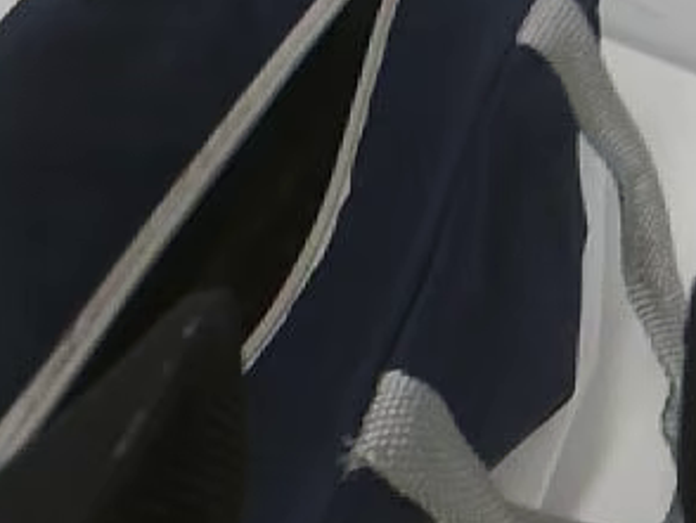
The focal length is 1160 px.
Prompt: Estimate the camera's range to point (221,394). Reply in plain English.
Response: From the viewpoint of this photo, point (221,394) is 112 mm away.

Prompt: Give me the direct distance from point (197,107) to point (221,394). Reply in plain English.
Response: The real-world distance between point (197,107) and point (221,394) is approximately 177 mm.

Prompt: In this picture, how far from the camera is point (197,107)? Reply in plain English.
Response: From where the picture was taken, point (197,107) is about 280 mm away.

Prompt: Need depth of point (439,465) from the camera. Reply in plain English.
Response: Relative to the camera, point (439,465) sits at a depth of 223 mm.

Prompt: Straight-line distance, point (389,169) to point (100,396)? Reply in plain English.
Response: Measured point to point, point (389,169) and point (100,396) are 165 mm apart.

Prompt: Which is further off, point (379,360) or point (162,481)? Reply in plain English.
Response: Seen from the camera, of point (379,360) and point (162,481) the further one is point (379,360).

